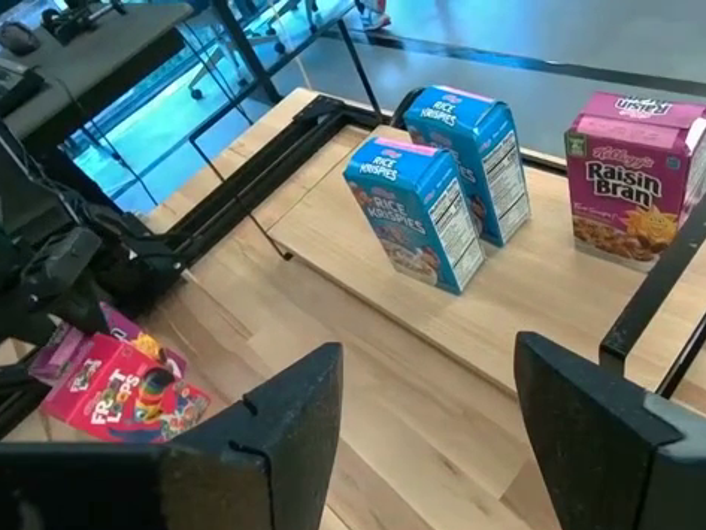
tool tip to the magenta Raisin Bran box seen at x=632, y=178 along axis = 0.201 metres
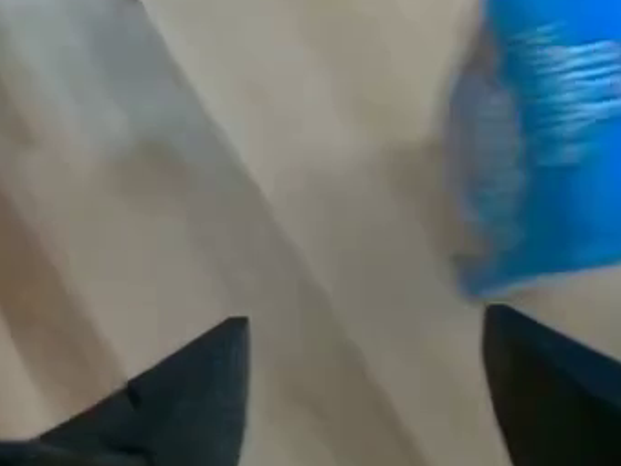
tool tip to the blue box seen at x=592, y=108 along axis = 0.025 metres
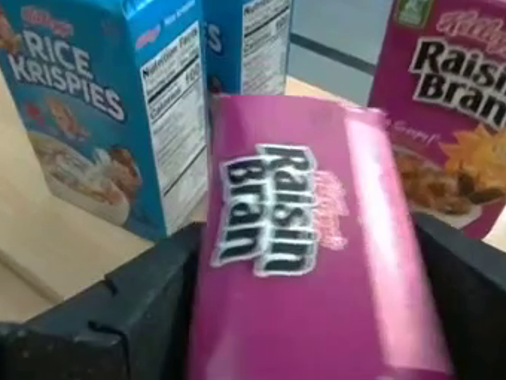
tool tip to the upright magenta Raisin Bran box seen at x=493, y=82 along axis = 0.072 metres
